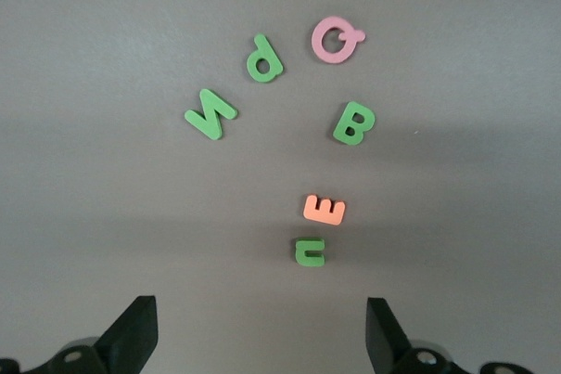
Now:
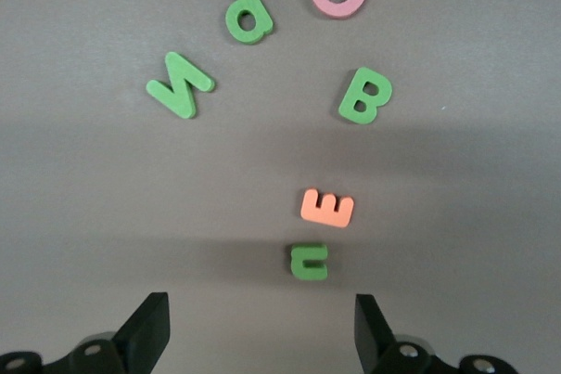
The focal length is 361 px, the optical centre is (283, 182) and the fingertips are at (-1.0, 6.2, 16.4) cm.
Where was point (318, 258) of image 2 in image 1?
[317, 249]
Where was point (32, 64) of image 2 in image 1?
[95, 96]
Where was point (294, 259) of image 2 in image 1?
[298, 250]
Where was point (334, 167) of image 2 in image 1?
[330, 178]
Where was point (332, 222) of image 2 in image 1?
[328, 220]
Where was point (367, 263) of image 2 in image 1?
[357, 252]
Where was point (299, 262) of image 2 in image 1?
[301, 252]
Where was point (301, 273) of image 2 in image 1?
[303, 261]
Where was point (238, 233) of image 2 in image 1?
[253, 228]
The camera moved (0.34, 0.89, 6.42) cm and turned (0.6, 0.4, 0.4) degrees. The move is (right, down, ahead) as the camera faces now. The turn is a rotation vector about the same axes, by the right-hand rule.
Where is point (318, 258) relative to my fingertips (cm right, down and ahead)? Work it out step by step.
Same point in image 1: (317, 249)
Lens distortion: small
Without the rotation = (317, 249) rotated by (-0.6, -0.4, -0.4) degrees = (315, 253)
Parallax in y = 253 - 258 = -5 px, too small to triangulate
Depth ≈ 23.8 cm
Right of the camera = (x - centre x) · depth / focal length = (318 - 283) · 23.8 / 361 = 2.3 cm
Down from the camera = (y - centre y) · depth / focal length = (258 - 182) · 23.8 / 361 = 5.0 cm
Offset = (right, down, depth) - fingertips = (2.3, 5.0, 23.8) - (-1.0, 6.2, 16.4) = (3.3, -1.2, 7.4) cm
Is that point where the fingertips would close? no
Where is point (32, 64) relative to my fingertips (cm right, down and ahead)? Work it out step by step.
Same point in image 1: (95, 96)
Lens distortion: small
Without the rotation = (95, 96) rotated by (-0.6, -0.4, -0.4) degrees = (92, 101)
Parallax in x = 92 - 32 = 60 px
Pixels from centre = 92 - 283 = -191 px
Depth = (focal length · move right - pixels from centre · move ahead) / parallax = (361 · 0.34 - (-191) · 6.42) / 60 = (122.74 - (-1226.22)) / 60 = 1348.96 / 60 = 22.5 cm
Right of the camera ≈ -15.9 cm
Down from the camera ≈ -7.4 cm
Offset = (right, down, depth) - fingertips = (-15.9, -7.4, 22.5) - (-1.0, 6.2, 16.4) = (-14.9, -13.6, 6.1) cm
Is that point where the fingertips would close? no
